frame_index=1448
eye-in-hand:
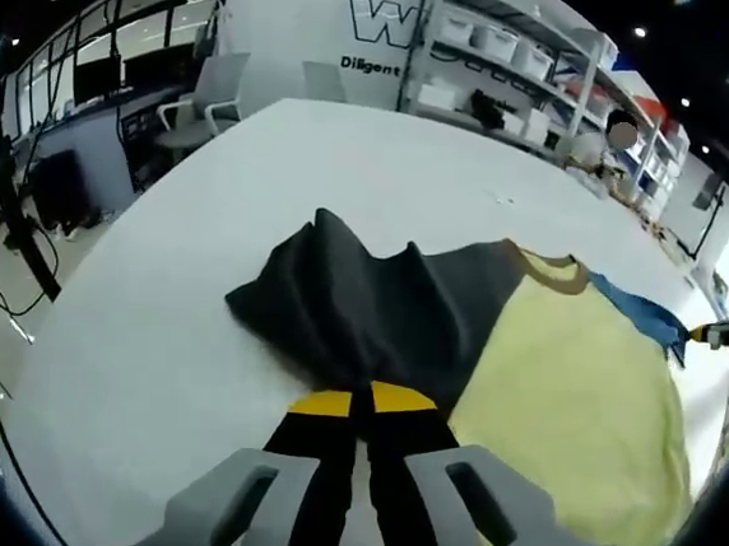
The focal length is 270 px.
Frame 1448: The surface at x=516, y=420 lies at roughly 121 mm from the camera.
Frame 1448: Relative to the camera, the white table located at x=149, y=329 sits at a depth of 122 mm.
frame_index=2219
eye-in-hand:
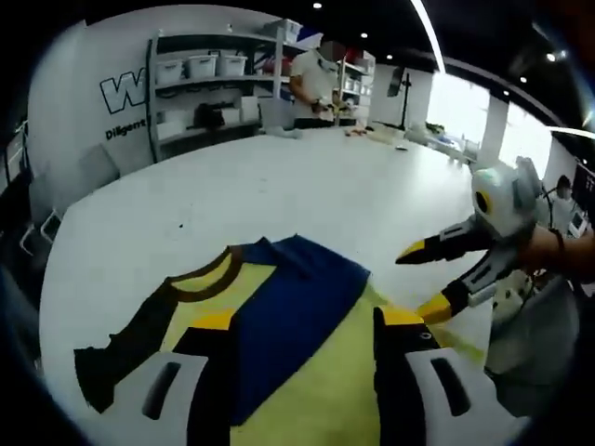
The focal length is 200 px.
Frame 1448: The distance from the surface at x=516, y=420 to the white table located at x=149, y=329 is 222 mm.
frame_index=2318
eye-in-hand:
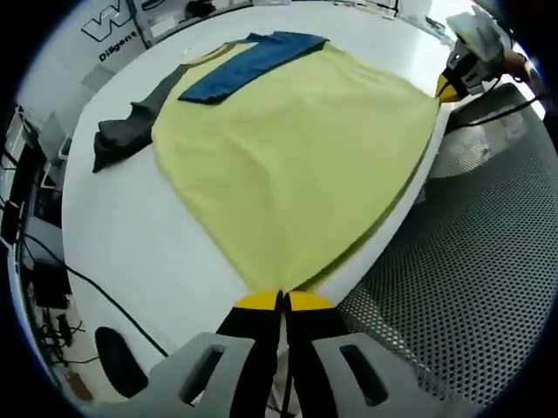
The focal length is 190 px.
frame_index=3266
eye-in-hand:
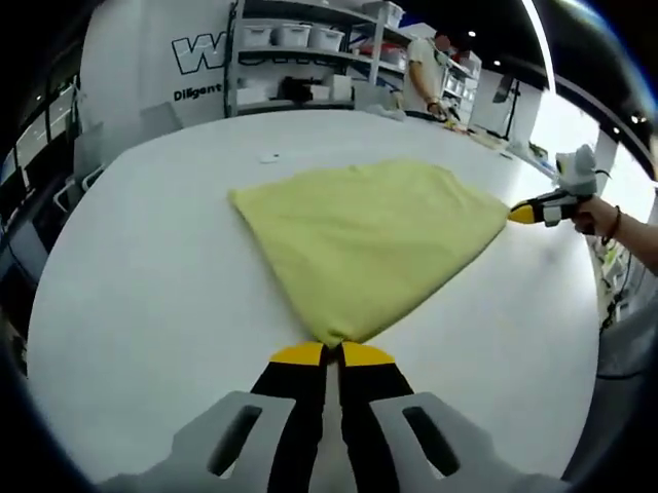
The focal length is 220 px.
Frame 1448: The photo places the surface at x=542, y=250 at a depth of 275 mm.
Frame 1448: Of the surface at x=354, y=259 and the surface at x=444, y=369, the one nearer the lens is the surface at x=444, y=369.
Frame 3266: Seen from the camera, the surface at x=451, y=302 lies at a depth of 153 mm.
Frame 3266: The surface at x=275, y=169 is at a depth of 301 mm.
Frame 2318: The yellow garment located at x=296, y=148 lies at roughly 162 mm from the camera.
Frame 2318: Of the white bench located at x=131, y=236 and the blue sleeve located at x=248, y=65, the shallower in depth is the white bench.
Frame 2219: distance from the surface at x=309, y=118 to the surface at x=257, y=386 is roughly 1594 mm
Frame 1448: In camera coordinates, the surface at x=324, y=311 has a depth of 125 mm.
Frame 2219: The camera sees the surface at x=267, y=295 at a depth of 244 mm.
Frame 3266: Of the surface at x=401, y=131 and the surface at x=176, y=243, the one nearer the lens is the surface at x=176, y=243.
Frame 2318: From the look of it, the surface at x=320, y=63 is 222 mm from the camera.
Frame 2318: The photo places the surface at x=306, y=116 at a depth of 177 mm.
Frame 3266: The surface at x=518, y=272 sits 185 mm from the camera.
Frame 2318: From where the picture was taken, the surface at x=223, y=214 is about 145 mm away.
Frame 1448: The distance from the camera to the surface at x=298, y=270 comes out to 140 mm.
